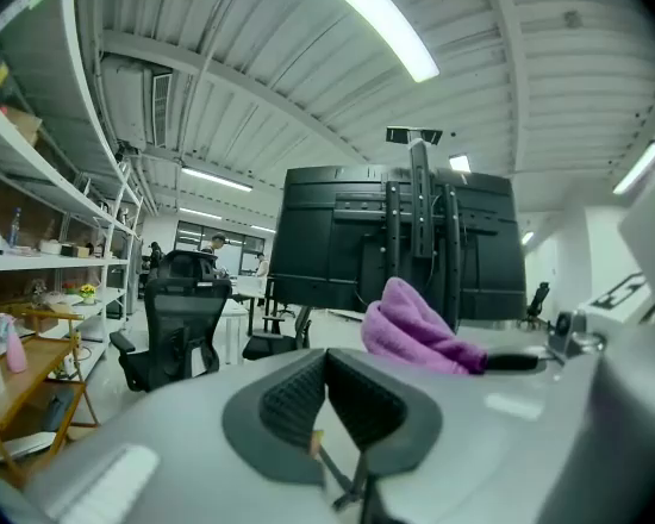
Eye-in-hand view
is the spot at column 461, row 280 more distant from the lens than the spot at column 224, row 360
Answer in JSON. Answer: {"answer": false}
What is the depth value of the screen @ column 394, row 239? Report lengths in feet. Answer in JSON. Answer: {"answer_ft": 1.9}
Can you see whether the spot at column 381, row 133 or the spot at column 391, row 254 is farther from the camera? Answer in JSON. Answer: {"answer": "spot at column 381, row 133"}
